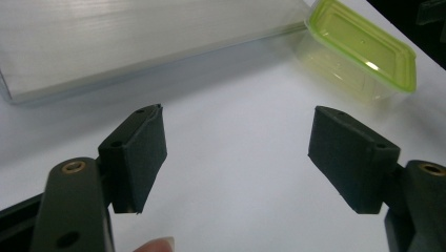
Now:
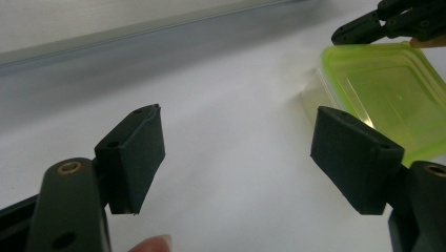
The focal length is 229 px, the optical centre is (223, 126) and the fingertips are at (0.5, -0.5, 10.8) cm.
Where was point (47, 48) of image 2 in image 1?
[71, 84]
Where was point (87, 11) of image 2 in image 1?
[105, 51]
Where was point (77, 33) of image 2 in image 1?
[96, 70]
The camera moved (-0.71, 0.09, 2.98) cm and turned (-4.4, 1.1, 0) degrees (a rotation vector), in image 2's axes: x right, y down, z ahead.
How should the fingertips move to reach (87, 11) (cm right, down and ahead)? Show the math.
In image 1: (105, 51)
Lens distortion: small, but the parallax is too slight for a reliable depth
Estimated depth ≈ 17.0 cm
Right of the camera ≈ -10.2 cm
Down from the camera ≈ -8.7 cm
From the fingertips = (right, down, depth) - fingertips = (-10.2, -8.7, 17.0) - (0.5, -0.5, 10.8) = (-10.7, -8.2, 6.2) cm
Between the fingers? no
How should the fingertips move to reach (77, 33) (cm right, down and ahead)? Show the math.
In image 1: (96, 70)
Lens distortion: small, but the parallax is too slight for a reliable depth
Estimated depth ≈ 16.1 cm
Right of the camera = (x - centre x) × depth / focal length = (77 - 223) × 16.1 / 229 = -10.3 cm
Down from the camera = (y - centre y) × depth / focal length = (33 - 126) × 16.1 / 229 = -6.5 cm
From the fingertips = (right, down, depth) - fingertips = (-10.3, -6.5, 16.1) - (0.5, -0.5, 10.8) = (-10.8, -6.0, 5.3) cm
Between the fingers? no
